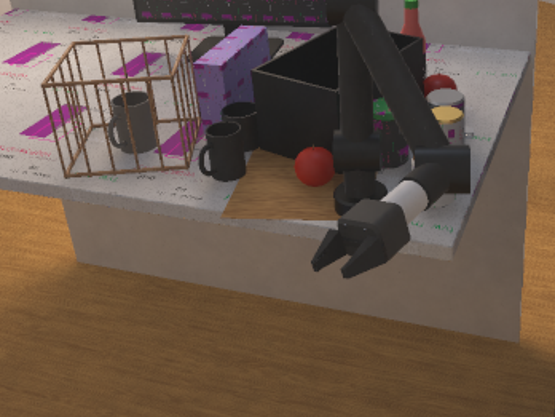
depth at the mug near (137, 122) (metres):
1.60
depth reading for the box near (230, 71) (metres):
1.61
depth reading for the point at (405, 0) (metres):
1.59
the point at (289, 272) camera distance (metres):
2.63
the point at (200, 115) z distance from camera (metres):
1.72
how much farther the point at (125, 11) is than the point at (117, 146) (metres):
0.75
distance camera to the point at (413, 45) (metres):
1.55
